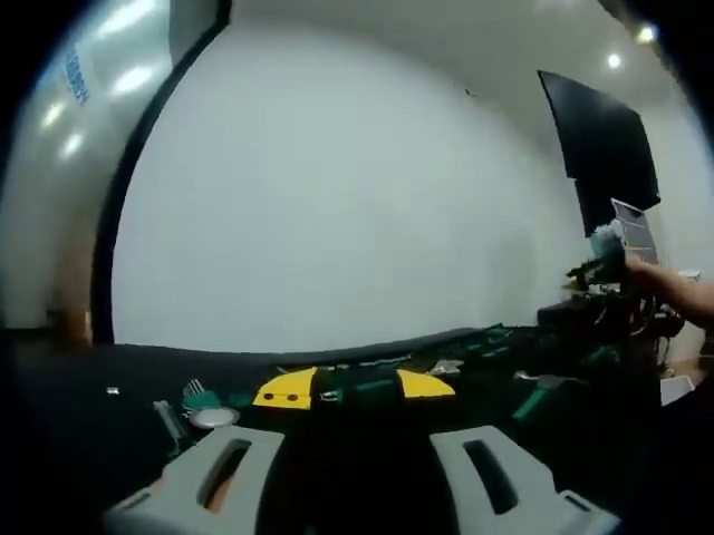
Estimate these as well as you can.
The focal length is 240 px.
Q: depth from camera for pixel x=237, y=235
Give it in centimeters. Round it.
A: About 56 centimeters.
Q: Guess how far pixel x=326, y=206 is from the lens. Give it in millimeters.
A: Its depth is about 678 millimeters.
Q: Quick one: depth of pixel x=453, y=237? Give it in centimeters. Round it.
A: Close to 87 centimeters.
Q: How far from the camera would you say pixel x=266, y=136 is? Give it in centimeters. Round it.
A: I'd estimate 62 centimeters.
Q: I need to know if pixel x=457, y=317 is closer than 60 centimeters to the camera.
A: no
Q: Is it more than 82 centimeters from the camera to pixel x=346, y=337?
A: no
